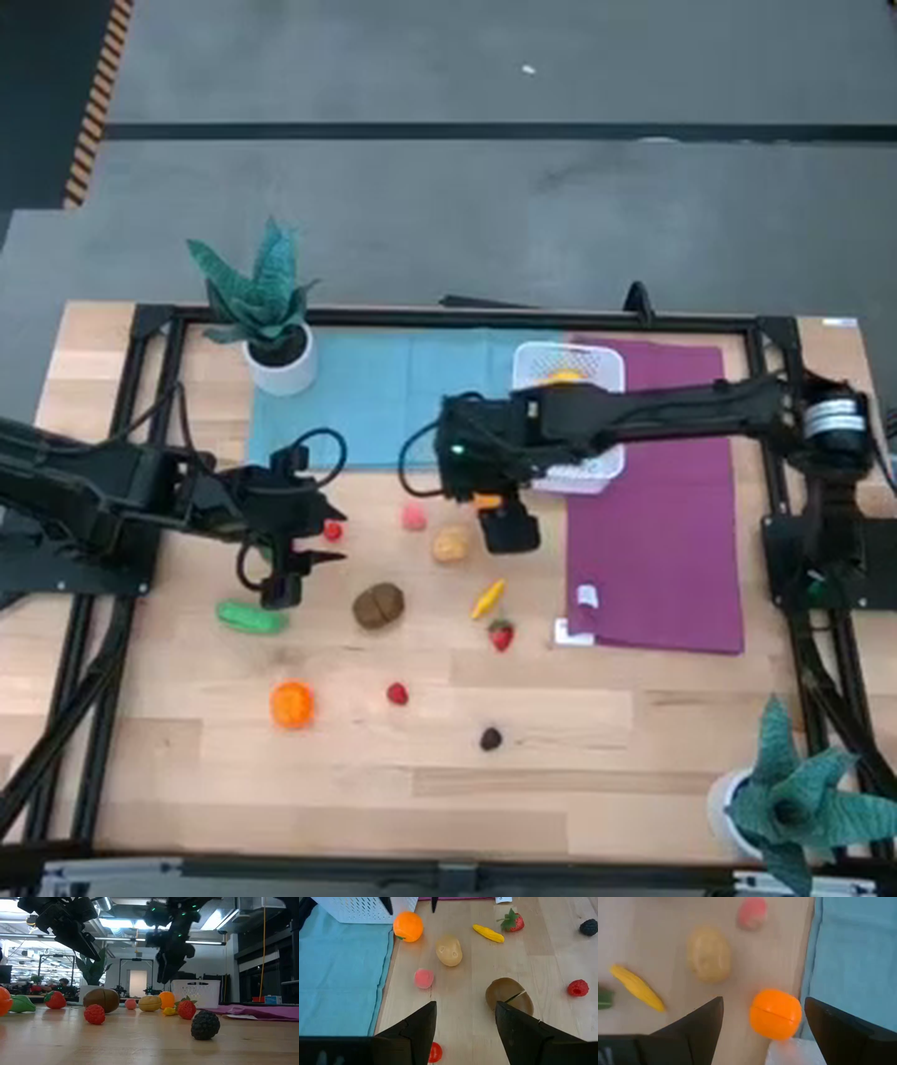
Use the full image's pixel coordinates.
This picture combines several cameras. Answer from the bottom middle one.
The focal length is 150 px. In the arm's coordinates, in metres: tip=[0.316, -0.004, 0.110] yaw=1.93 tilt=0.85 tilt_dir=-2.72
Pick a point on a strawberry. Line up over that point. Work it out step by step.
Strawberry: pixel (511, 922)
Going straight down, the gripper lands at: (463, 1036)
Offset right in the picture ≈ 0.091 m
Offset up in the picture ≈ 0.182 m
Picture right, in the arm's axes = (cos(yaw), sin(yaw)) = (cos(1.93), sin(1.93)) = (-0.352, 0.936)
Picture up, in the arm's axes = (-sin(yaw), cos(yaw)) = (-0.936, -0.352)
Move = offset right * picture right + offset up * picture up = 0.091 * (-0.352, 0.936) + 0.182 * (-0.936, -0.352) = (-0.202, 0.021) m
Target = tip + move = (0.316, -0.004) + (-0.202, 0.021) = (0.114, 0.017) m
Length of the move = sqrt((-0.202)^2 + 0.021^2) = 0.203 m
Lined up already (within 0.02 m)? 0.203 >= 0.02, so no
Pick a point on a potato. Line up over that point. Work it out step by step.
Potato: pixel (448, 951)
Going straight down, the gripper lands at: (463, 1036)
Offset right in the picture ≈ -0.019 m
Offset up in the picture ≈ 0.121 m
Picture right, in the arm's axes = (cos(yaw), sin(yaw)) = (cos(1.93), sin(1.93)) = (-0.352, 0.936)
Picture up, in the arm's axes = (-sin(yaw), cos(yaw)) = (-0.936, -0.352)
Move = offset right * picture right + offset up * picture up = -0.019 * (-0.352, 0.936) + 0.121 * (-0.936, -0.352) = (-0.107, -0.060) m
Target = tip + move = (0.316, -0.004) + (-0.107, -0.060) = (0.209, -0.064) m
Length of the move = sqrt((-0.107)^2 + (-0.060)^2) = 0.123 m
Lined up already (within 0.02 m)? 0.123 >= 0.02, so no
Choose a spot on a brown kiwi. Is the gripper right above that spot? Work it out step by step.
Brown kiwi: pixel (509, 995)
Going straight down, the gripper lands at: (463, 1036)
Offset right in the picture ≈ 0.059 m
Offset up in the picture ≈ 0.040 m
Picture right, in the arm's axes = (cos(yaw), sin(yaw)) = (cos(1.93), sin(1.93)) = (-0.352, 0.936)
Picture up, in the arm's axes = (-sin(yaw), cos(yaw)) = (-0.936, -0.352)
Move = offset right * picture right + offset up * picture up = 0.059 * (-0.352, 0.936) + 0.040 * (-0.936, -0.352) = (-0.058, 0.041) m
Target = tip + move = (0.316, -0.004) + (-0.058, 0.041) = (0.258, 0.037) m
Length of the move = sqrt((-0.058)^2 + 0.041^2) = 0.071 m
Lined up (within 0.02 m)? 0.071 >= 0.02, so no
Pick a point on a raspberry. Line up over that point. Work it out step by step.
Raspberry: pixel (578, 988)
Going straight down, the gripper lands at: (463, 1036)
Offset right in the picture ≈ 0.163 m
Offset up in the picture ≈ 0.058 m
Picture right, in the arm's axes = (cos(yaw), sin(yaw)) = (cos(1.93), sin(1.93)) = (-0.352, 0.936)
Picture up, in the arm's axes = (-sin(yaw), cos(yaw)) = (-0.936, -0.352)
Move = offset right * picture right + offset up * picture up = 0.163 * (-0.352, 0.936) + 0.058 * (-0.936, -0.352) = (-0.112, 0.132) m
Target = tip + move = (0.316, -0.004) + (-0.112, 0.132) = (0.204, 0.128) m
Length of the move = sqrt((-0.112)^2 + 0.132^2) = 0.173 m
Lined up already (within 0.02 m)? 0.173 >= 0.02, so no
